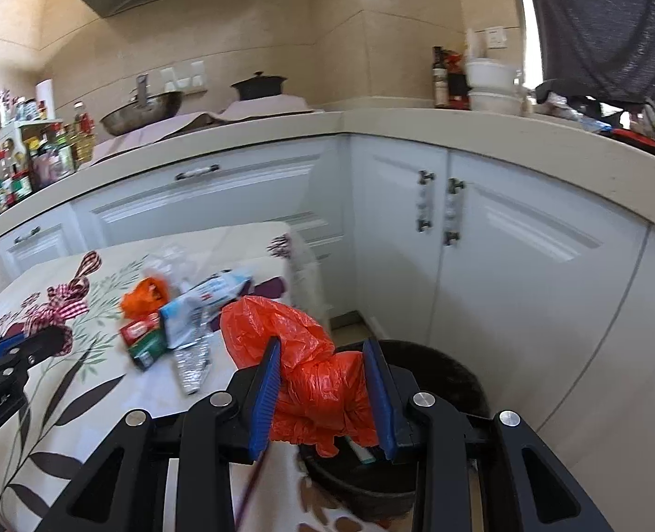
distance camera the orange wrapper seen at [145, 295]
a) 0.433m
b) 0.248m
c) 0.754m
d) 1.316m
b) 0.248m
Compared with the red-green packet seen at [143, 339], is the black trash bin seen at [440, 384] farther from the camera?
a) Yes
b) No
a) Yes
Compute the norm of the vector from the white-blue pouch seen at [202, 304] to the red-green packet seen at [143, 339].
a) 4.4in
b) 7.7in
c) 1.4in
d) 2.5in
d) 2.5in
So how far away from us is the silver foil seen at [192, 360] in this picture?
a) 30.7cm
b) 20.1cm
b) 20.1cm
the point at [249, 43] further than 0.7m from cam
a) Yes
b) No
a) Yes
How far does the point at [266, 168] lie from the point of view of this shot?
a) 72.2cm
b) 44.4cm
a) 72.2cm
